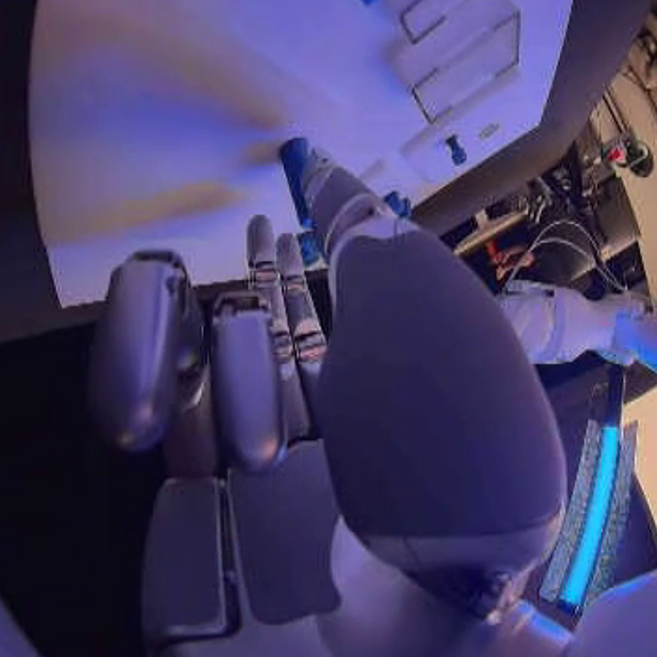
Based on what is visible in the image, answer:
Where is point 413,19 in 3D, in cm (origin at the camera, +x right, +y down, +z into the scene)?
(3.3, -10.1, 6.6)

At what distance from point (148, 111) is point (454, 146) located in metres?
0.216

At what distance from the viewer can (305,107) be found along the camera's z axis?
4.33 inches

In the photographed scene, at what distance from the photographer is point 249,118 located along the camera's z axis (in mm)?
103

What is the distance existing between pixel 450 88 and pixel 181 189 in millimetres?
164

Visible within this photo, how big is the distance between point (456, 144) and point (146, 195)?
232 mm

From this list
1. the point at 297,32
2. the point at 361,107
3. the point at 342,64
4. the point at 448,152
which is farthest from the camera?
the point at 448,152

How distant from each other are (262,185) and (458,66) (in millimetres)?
137

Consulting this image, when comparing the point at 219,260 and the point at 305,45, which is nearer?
the point at 305,45

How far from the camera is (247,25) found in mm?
61

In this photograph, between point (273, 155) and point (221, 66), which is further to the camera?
point (273, 155)

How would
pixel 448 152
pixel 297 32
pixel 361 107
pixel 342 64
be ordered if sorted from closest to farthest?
pixel 297 32 < pixel 342 64 < pixel 361 107 < pixel 448 152

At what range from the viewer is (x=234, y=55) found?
0.231 feet

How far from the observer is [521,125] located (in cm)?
19.5

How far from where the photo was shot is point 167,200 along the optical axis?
0.126 metres

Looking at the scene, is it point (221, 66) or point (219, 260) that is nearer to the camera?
point (221, 66)

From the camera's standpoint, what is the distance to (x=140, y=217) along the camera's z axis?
0.125 metres

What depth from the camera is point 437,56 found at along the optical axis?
8.1 cm

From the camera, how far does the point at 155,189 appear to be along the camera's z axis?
0.113 m

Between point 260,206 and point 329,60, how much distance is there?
108 millimetres

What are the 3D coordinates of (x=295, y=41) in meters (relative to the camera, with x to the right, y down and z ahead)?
(-0.016, -0.093, 0.075)

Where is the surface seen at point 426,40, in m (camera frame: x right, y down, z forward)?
(0.043, -0.104, 0.076)

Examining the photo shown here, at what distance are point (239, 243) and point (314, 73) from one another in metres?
0.151
